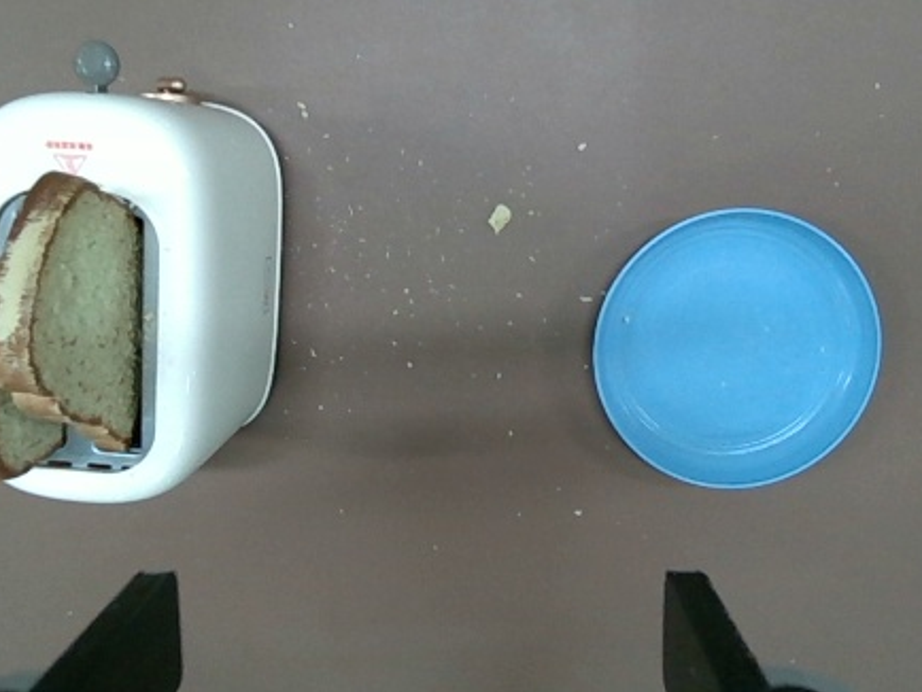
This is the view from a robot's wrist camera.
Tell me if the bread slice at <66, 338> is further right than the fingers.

Nope

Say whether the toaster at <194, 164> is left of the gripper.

Yep

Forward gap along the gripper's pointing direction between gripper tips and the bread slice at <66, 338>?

21.2 centimeters

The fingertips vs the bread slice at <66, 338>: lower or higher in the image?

Lower

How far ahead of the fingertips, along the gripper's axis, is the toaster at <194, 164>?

27.8 centimeters

